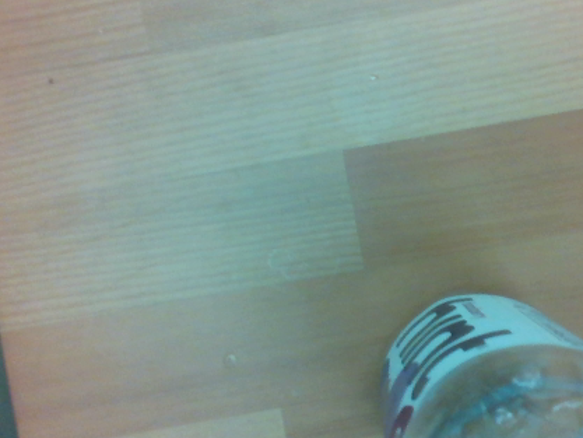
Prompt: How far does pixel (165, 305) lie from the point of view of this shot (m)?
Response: 0.312 metres

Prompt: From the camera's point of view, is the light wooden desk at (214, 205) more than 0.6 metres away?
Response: nope

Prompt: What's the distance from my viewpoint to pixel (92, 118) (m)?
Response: 0.312 metres

